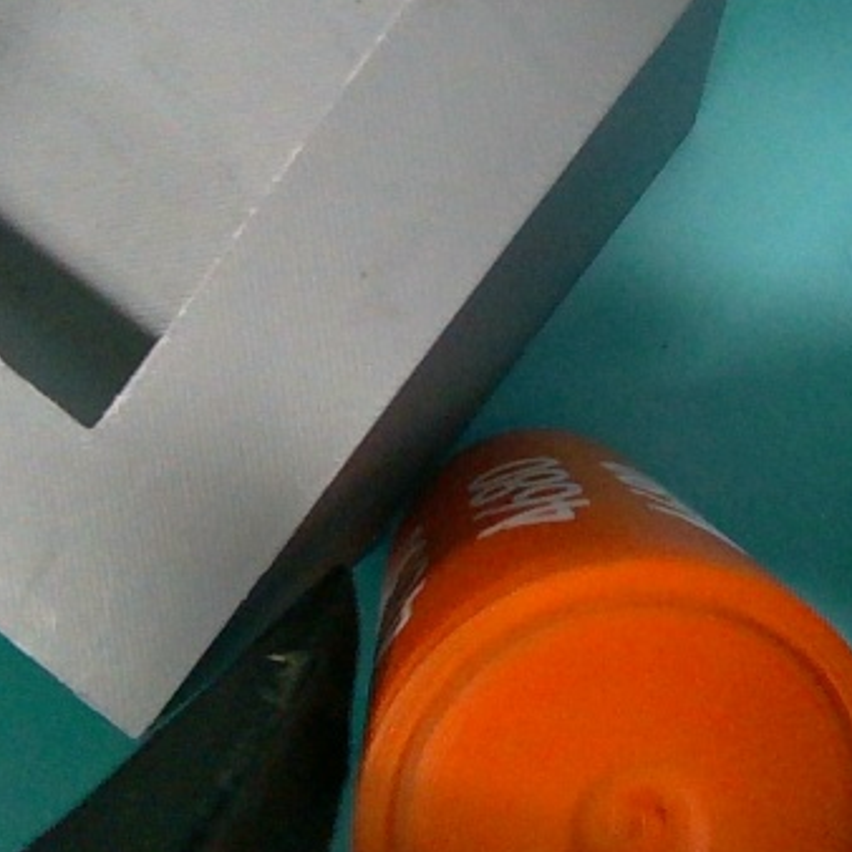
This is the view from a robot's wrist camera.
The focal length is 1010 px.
Query: lateral offset of the cylinder at x=618, y=719 from the gripper fingers? Reply in plain English.
Result: To be in line with the cylinder at x=618, y=719, the fingertips should slide 3 mm to the left.
Query: the depth at the cylinder at x=618, y=719? Reply in plain English.
Result: The picture puts the cylinder at x=618, y=719 at a depth of 72 mm.
Query: how much left or right till im lined up with the square-recess cube at x=129, y=180
Reply in plain English.
Result: Seen from the wrist camera, the square-recess cube at x=129, y=180 is offset from the fingertips by 50 mm to the left.
Query: Homework: in the wrist camera image, how far above or below the gripper axis is the square-recess cube at x=129, y=180? Reply in plain English.
Result: In the gripper's frame, the square-recess cube at x=129, y=180 sits relative to its pointing line, up or down, at 36 mm up.
Query: How far ahead of the fingertips is the square-recess cube at x=129, y=180, measured along the gripper's pointing direction? Reply in plain English.
Result: Depth-wise, along the approach, the square-recess cube at x=129, y=180 lies in front of the fingers by 19 mm.
